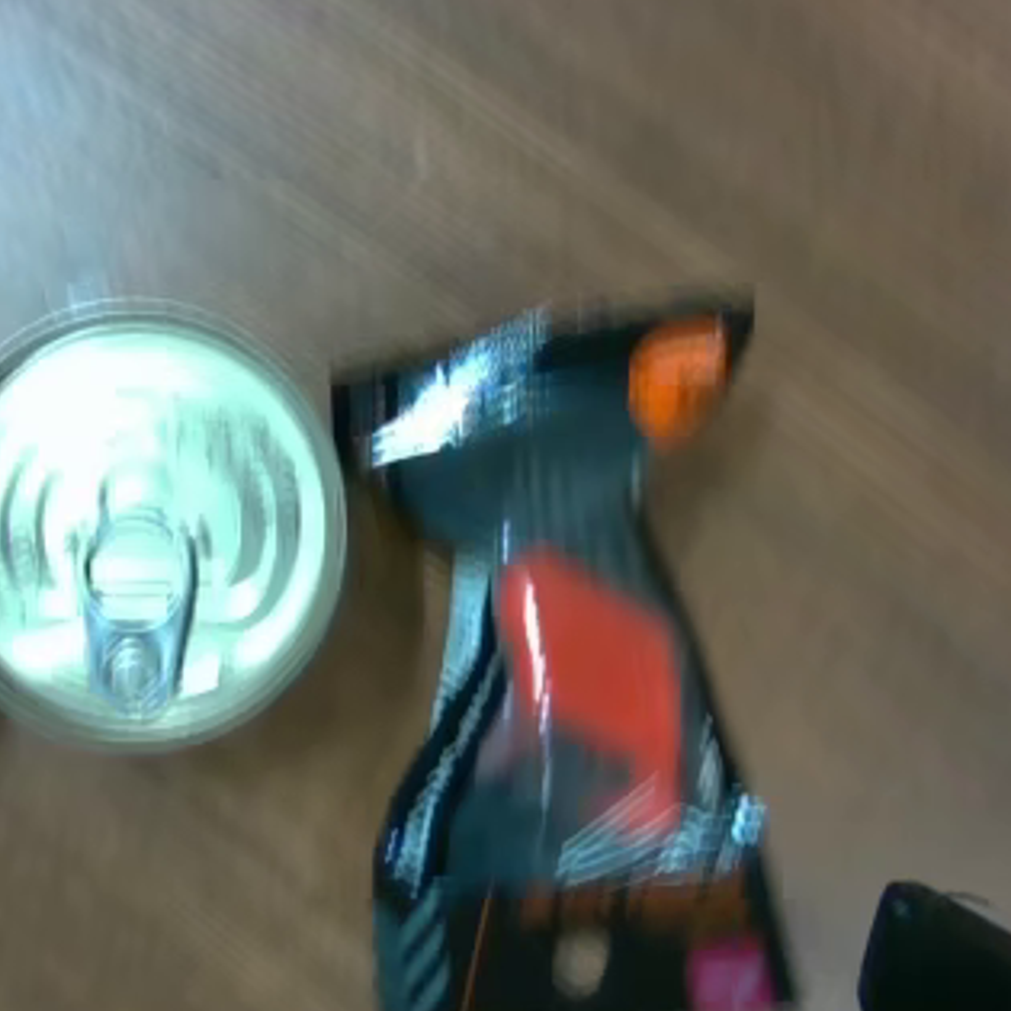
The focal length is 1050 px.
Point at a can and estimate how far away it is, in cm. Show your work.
Pixel: (133, 502)
Endpoints: (134, 303), (134, 749)
Apparent span = 749 - 303 = 446 px
Physical span ≈ 7.8 cm
Depth = focal length × physical span / apparent span = 1050 × 7.8 / 446 = 18.4 cm
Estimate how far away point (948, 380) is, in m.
0.21
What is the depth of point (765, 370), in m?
0.21
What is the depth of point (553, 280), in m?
0.21
